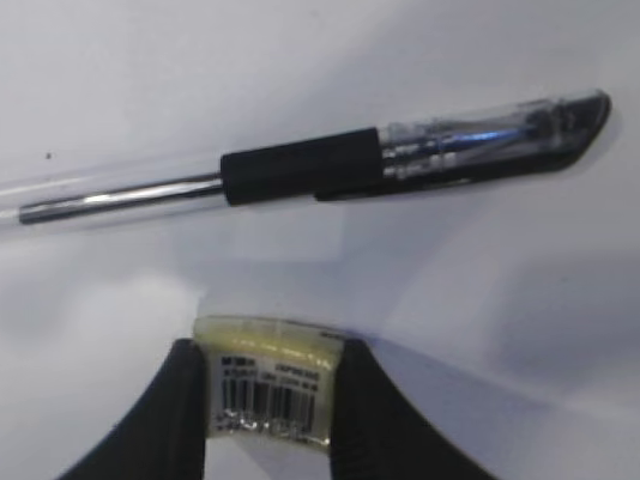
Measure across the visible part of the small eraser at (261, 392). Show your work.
True size ≈ 2.2 cm
Opposite edges: (256, 432), (271, 319)
Size in the image = √((271 - 256)² + (432 - 319)²) = 114 px
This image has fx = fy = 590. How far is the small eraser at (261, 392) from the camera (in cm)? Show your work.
Depth = focal length · true size / size in the image = 590 · 2.2 / 114 = 11.4 cm
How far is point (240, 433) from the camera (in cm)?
11.4
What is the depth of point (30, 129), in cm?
11.6
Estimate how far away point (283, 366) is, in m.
0.109
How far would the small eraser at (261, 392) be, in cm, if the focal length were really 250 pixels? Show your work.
Depth = focal length · true size / size in the image = 250 · 2.2 / 114 = 4.8 cm
